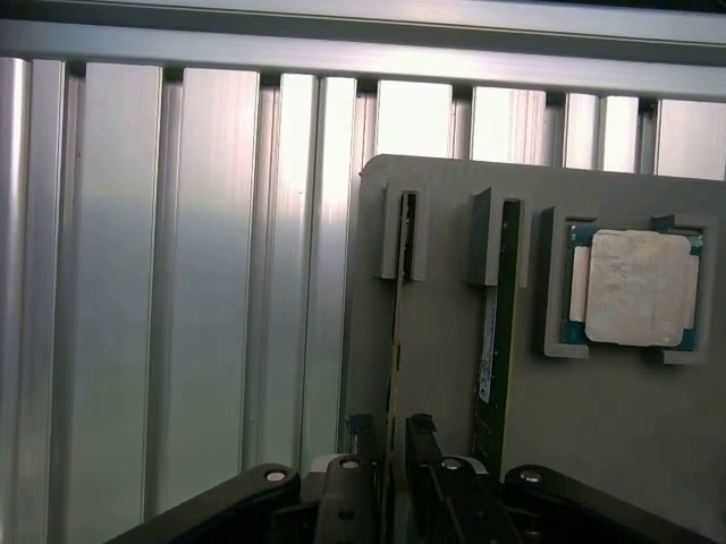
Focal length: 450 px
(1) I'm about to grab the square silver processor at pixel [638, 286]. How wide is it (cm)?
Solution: around 4.9 cm
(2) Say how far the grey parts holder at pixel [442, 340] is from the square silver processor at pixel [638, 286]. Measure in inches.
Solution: around 3.0 in
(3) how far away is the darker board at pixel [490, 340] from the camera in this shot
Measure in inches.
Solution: around 6.6 in
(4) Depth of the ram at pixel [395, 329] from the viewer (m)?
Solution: around 0.160 m
